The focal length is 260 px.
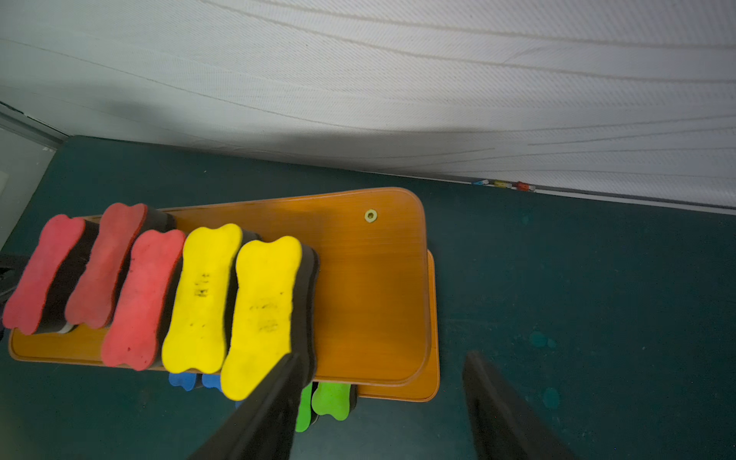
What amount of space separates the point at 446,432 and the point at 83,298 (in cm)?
28.2

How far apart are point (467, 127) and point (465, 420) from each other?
251mm

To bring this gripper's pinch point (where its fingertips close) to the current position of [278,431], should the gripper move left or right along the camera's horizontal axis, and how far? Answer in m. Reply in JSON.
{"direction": "left", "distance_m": 0.034}

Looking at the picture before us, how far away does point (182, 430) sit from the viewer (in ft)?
0.933

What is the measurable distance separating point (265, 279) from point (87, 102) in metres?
0.470

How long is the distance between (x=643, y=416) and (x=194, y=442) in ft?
1.383

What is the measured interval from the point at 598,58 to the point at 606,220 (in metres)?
0.157

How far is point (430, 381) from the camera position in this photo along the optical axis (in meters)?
0.240

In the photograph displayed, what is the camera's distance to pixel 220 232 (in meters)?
0.145

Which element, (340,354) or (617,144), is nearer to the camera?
(340,354)

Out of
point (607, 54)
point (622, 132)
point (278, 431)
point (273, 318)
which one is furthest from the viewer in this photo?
point (622, 132)

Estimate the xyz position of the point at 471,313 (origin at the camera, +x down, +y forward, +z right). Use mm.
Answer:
(81, 256, 99)

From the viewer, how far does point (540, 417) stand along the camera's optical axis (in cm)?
22.0

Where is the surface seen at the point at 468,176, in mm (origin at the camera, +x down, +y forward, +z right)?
(-56, 311, 116)

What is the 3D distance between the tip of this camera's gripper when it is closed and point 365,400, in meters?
0.191

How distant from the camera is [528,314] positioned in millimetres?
245

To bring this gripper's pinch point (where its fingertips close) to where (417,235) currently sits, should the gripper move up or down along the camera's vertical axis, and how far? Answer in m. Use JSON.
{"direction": "up", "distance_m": 0.046}

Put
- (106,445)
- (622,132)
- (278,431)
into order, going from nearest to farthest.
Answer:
1. (278,431)
2. (622,132)
3. (106,445)

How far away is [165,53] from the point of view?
9.81 inches

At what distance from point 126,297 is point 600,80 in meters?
0.326

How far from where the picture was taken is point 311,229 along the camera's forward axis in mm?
155

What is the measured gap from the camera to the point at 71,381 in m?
0.338

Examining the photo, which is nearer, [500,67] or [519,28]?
[519,28]

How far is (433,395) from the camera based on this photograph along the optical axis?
236 millimetres

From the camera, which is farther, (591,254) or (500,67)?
(591,254)

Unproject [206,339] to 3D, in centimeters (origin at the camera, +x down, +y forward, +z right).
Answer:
(5.2, 12.7, -8.2)

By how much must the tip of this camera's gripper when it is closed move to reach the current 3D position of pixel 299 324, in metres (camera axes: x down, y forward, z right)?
(-0.007, 0.030, -0.040)
